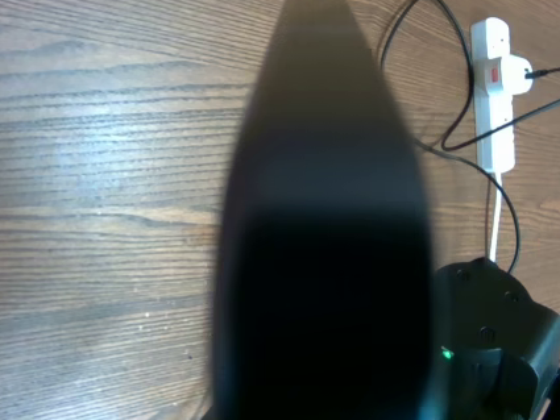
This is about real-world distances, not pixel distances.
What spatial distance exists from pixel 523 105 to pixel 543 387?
57.1 centimetres

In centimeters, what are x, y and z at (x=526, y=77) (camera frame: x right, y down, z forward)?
(32.2, -17.4, 54.6)

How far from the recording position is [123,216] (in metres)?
0.33

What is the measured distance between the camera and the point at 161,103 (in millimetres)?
338

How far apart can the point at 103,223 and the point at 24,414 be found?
0.454 feet

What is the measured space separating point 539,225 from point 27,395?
0.73m

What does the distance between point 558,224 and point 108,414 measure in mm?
750

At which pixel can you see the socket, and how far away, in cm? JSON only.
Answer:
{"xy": [496, 90], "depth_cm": 54.0}

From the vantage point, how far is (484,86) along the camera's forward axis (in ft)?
1.83

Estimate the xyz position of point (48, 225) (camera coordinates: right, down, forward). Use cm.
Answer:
(-16.0, 1.1, 29.7)

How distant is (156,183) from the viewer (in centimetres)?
33.9

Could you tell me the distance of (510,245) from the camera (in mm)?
645

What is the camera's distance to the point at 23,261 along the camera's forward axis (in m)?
0.29

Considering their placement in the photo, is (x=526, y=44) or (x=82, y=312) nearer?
(x=82, y=312)

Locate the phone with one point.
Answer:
[319,228]

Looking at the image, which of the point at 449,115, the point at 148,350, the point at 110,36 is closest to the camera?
the point at 110,36

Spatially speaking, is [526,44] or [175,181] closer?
[175,181]

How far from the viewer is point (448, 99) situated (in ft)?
1.80

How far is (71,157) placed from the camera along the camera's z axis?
0.998 ft
